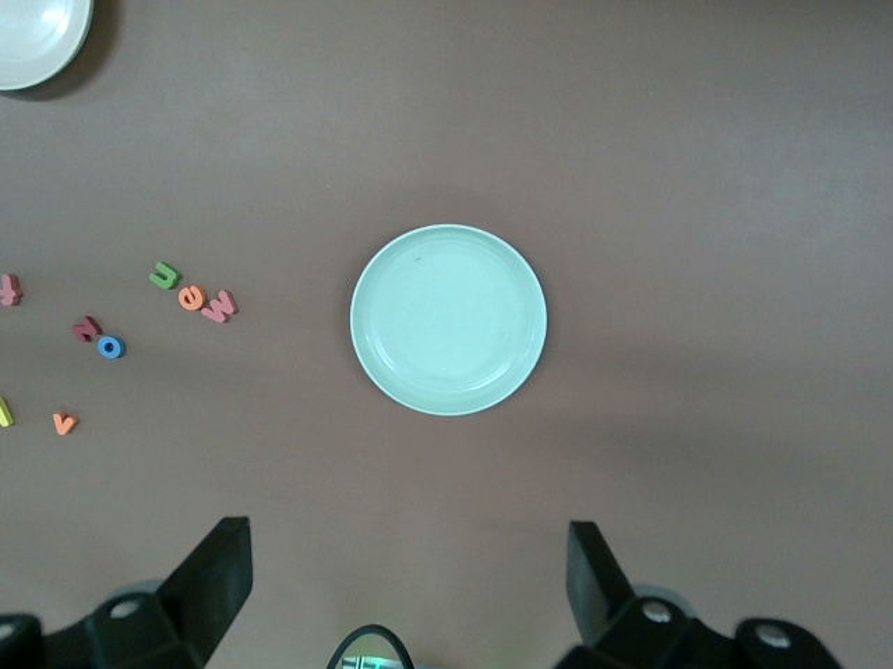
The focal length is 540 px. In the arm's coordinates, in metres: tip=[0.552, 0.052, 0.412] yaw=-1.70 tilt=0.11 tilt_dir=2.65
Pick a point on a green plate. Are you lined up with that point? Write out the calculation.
Green plate: at (448, 319)
Going straight down, the gripper lands at: (450, 309)
Offset right in the image ≈ -0.003 m
Offset up in the image ≈ -0.011 m
Image right, in the arm's axes = (cos(yaw), sin(yaw)) = (cos(-1.70), sin(-1.70)) = (-0.129, -0.992)
Image up, in the arm's axes = (-sin(yaw), cos(yaw)) = (0.992, -0.129)
Move = offset right × image right + offset up × image up = -0.003 × (-0.129, -0.992) + (-0.011) × (0.992, -0.129) = (-0.011, 0.004) m
New position = tip + move = (0.552, 0.052) + (-0.011, 0.004) = (0.541, 0.056) m
Distance to move = √((-0.011)² + 0.004²) = 0.012 m
Lined up (within 0.02 m)? 0.012 < 0.02, so yes
